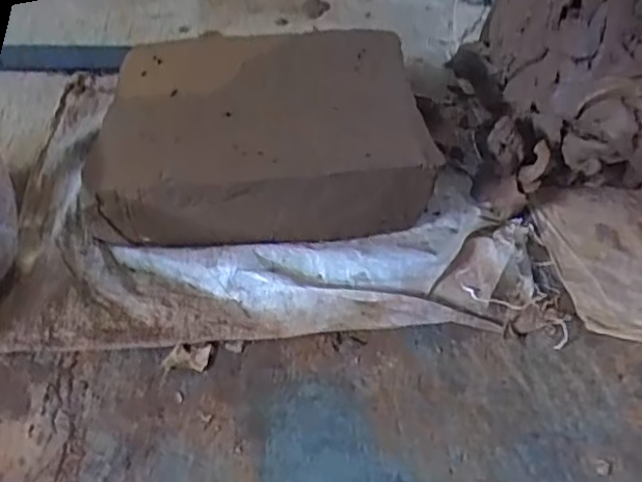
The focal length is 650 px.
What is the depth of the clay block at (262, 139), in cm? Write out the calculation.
Edge pixels: (82, 173), (442, 157)
Real size ≈ 40.5 cm
Size in the image = √((442 - 82)² + (173 - 157)²) = 360 px
Depth = focal length · real size / size in the image = 650 · 40.5 / 360 = 73.1 cm
